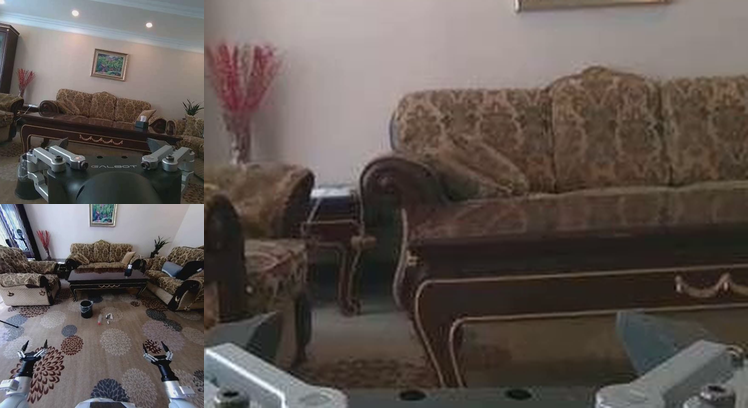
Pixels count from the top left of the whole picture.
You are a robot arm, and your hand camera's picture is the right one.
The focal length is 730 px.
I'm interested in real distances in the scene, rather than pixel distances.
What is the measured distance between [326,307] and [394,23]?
59.19 inches

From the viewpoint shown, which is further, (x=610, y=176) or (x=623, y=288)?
(x=610, y=176)

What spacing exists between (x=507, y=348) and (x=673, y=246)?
982mm

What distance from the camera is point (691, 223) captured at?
1693 mm

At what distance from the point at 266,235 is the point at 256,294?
524 mm

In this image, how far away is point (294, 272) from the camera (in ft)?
6.542

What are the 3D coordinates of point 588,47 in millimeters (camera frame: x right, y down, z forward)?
(574, -811, 3774)

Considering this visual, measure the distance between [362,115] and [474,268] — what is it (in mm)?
2213

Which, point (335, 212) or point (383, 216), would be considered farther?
point (383, 216)

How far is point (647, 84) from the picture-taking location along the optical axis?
3.588 meters

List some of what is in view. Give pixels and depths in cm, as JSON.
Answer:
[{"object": "table", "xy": [704, 248], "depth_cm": 171.5}]

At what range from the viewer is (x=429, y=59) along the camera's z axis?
146.99 inches

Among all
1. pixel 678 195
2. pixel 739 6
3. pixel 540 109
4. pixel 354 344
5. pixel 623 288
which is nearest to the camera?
pixel 623 288

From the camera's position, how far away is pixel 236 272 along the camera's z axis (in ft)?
5.308

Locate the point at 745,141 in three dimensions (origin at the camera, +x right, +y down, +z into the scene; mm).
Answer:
(1245, -297, 3488)

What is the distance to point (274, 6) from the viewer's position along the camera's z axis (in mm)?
3663

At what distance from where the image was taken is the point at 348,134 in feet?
12.280

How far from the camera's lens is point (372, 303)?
3.207 meters
